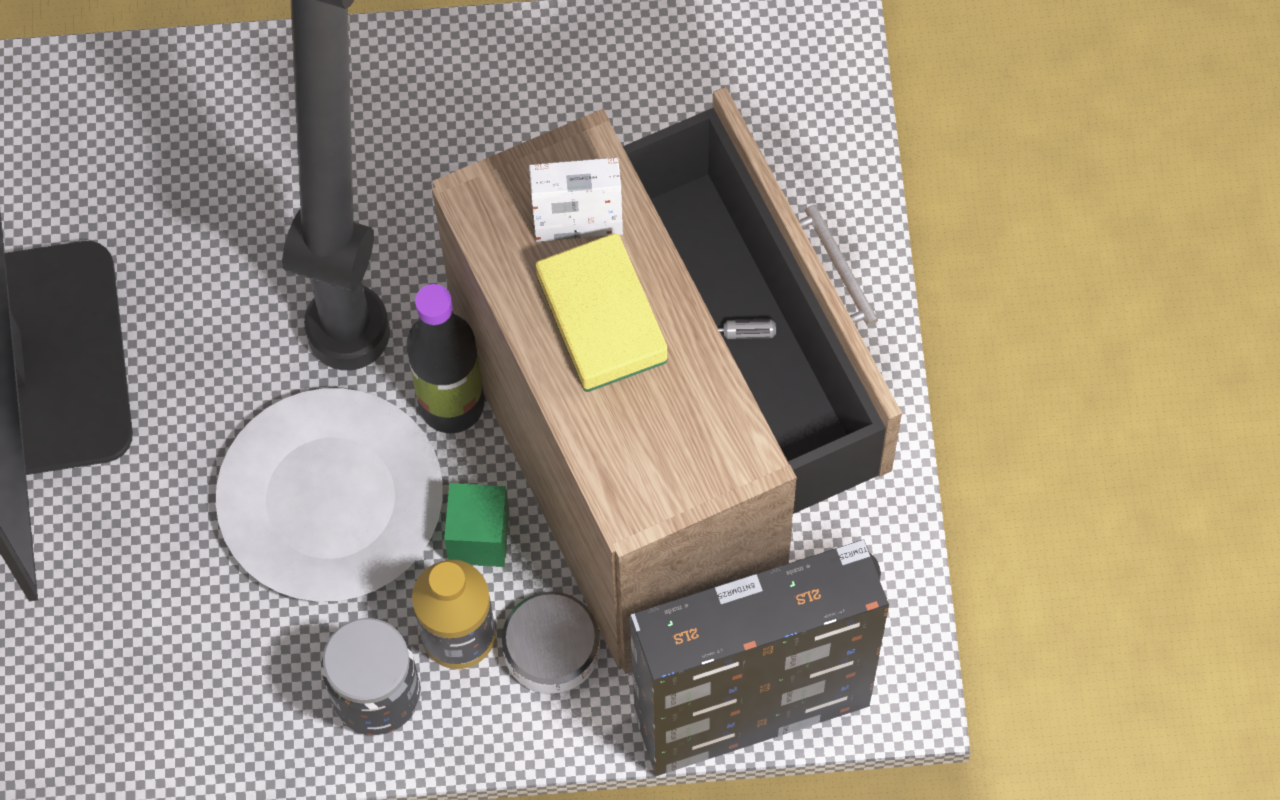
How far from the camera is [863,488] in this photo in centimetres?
286.9

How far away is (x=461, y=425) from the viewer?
2880mm

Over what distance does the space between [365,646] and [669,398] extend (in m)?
0.361

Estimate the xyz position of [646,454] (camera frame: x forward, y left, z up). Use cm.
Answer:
(254.8, -0.5, -4.3)

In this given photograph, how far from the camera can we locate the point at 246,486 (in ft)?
9.400

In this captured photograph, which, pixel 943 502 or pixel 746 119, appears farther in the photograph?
pixel 943 502

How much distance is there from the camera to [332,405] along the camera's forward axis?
9.486ft

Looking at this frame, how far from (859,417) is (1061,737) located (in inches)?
35.56

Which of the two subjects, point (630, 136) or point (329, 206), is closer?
point (329, 206)

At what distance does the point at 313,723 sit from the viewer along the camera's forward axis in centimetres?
279.3

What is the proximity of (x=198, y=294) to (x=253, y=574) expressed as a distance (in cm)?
28.5

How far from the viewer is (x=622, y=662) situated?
9.154 feet

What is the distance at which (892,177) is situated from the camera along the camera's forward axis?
2983 millimetres

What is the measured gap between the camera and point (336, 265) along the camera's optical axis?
2730 millimetres

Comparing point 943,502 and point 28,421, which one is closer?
point 28,421

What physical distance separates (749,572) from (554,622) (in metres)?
0.192

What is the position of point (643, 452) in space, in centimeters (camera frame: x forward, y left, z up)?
(254.9, -0.3, -4.2)
